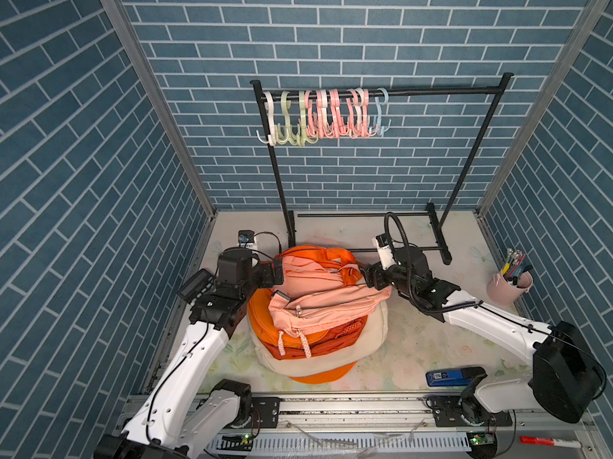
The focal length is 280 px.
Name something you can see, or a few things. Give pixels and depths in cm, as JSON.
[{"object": "black calculator", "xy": [201, 289], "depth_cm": 96.4}, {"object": "white plastic hook", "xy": [271, 140], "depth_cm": 72.3}, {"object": "blue black stapler", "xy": [450, 375], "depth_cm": 77.4}]
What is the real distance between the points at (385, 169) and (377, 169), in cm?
3.4
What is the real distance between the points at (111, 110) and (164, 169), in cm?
24.0
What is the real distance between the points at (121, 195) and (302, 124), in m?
0.510
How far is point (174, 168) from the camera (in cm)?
100.7
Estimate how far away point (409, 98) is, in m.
0.899
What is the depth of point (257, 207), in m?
1.265
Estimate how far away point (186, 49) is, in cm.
79.3
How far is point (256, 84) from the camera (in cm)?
66.2
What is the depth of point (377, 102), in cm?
73.5
